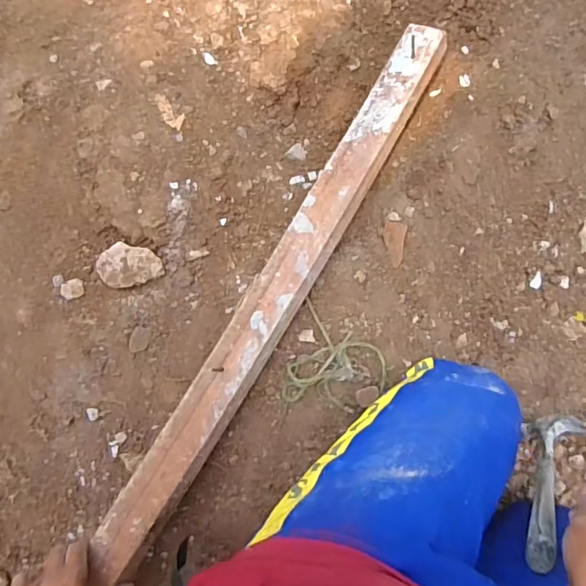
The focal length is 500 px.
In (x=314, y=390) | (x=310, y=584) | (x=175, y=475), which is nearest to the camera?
(x=310, y=584)

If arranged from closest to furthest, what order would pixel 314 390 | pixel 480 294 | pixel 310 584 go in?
pixel 310 584
pixel 314 390
pixel 480 294

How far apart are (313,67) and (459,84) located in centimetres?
24.4

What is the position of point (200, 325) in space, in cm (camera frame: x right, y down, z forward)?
(-12.2, 4.1, 69.2)

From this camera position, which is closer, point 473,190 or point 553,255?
point 473,190

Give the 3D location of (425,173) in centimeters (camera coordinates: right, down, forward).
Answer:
(20.3, -18.3, 74.1)

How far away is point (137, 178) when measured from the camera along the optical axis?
0.654m

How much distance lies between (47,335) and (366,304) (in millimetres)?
426

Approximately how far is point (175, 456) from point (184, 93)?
1.538ft

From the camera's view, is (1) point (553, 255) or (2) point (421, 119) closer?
(2) point (421, 119)

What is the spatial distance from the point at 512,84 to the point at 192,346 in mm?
647

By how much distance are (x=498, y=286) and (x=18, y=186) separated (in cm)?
72.0

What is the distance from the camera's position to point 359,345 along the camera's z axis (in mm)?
704

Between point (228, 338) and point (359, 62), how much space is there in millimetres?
437

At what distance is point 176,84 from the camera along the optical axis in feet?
2.203

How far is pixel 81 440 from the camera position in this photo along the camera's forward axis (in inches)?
29.16

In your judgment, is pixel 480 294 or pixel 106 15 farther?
pixel 480 294

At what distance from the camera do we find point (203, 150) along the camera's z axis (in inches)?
26.04

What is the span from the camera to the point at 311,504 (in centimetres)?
53.7

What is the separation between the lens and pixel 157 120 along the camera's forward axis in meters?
0.663

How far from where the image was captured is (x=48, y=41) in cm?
69.3

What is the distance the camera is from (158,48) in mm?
679

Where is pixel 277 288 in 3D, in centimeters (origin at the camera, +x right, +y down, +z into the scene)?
(-1.7, -0.8, 64.4)
